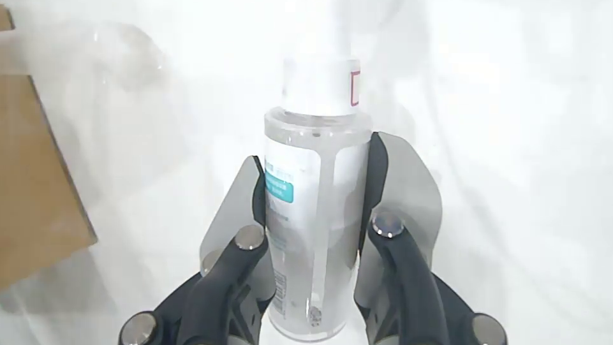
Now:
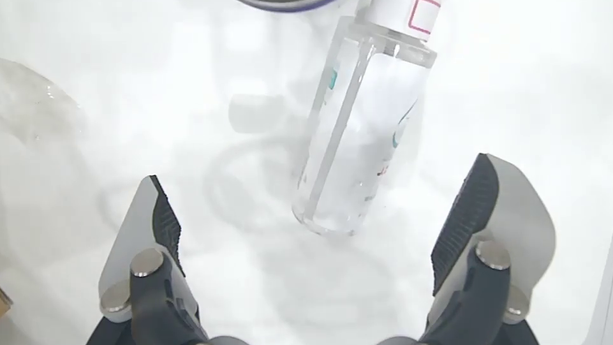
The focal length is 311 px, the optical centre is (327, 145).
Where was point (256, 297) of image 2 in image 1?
hidden
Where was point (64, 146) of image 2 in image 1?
[153, 79]
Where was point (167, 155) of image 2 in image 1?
[226, 84]
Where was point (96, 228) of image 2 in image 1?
[168, 160]
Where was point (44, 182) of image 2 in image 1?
[136, 114]
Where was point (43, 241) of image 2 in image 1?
[128, 173]
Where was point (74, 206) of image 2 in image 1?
[154, 138]
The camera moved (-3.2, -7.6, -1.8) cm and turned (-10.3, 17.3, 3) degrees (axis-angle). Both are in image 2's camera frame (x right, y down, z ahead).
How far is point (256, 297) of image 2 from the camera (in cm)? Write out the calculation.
Same point in image 1: hidden, so can't triangulate
Estimated depth ≈ 23.4 cm
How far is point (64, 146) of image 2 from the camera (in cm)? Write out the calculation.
Same point in image 1: (153, 79)
Lens distortion: too large to triangulate
Estimated depth ≈ 18.4 cm
